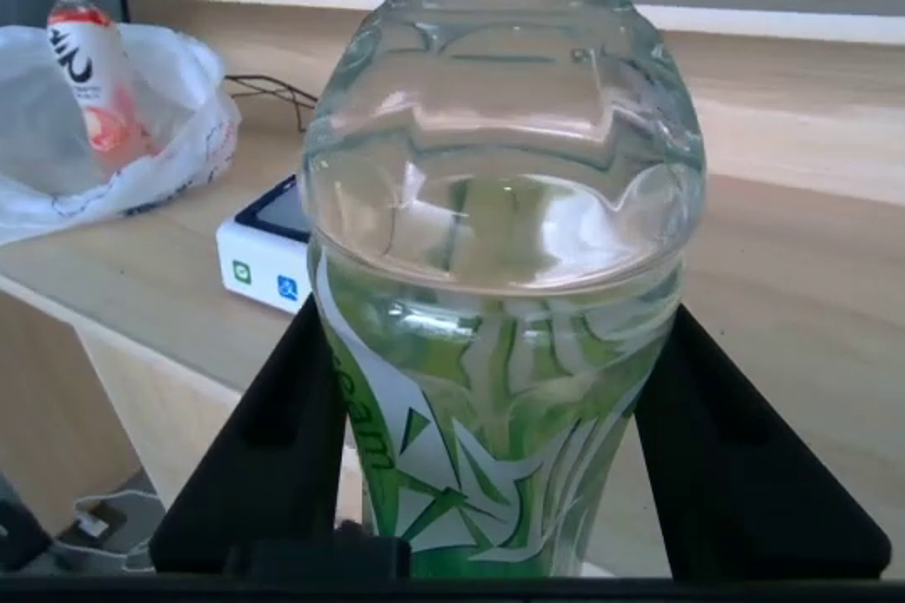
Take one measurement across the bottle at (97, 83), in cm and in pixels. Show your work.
Actual span: about 6.3 cm
Endpoints: (72, 93), (131, 70)
Span in pixels = sqrt((131 - 72)^2 + (93 - 70)^2) = 63 px
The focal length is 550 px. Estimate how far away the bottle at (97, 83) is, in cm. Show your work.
Depth = focal length * actual span / span in pixels = 550 * 6.3 / 63 = 55.0 cm
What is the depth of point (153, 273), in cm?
46.2
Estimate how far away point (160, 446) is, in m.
0.495
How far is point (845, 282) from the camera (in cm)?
41.8
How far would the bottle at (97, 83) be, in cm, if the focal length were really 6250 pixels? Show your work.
Depth = focal length * actual span / span in pixels = 6250 * 6.3 / 63 = 625.0 cm
